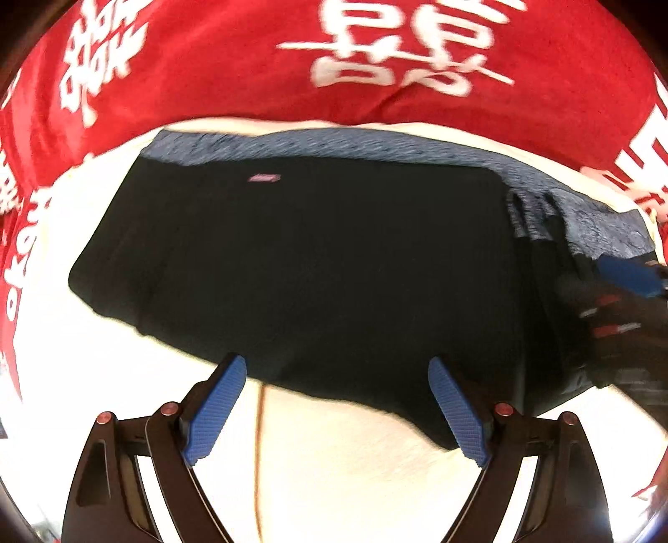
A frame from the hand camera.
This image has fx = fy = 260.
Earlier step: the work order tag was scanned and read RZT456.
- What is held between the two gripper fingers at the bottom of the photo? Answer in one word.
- Nothing
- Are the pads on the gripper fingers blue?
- Yes, they are blue.
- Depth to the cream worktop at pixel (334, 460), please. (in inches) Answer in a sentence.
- Relative to the camera, the cream worktop at pixel (334, 460) sits at a depth of 5.7 inches.
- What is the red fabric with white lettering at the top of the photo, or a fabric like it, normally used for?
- Fabric like this is normally used to cover or decorate something.
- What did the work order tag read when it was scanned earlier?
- The work order tag read RZT456.
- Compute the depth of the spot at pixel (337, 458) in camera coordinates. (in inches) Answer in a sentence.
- From the look of it, the spot at pixel (337, 458) is 5.7 inches from the camera.
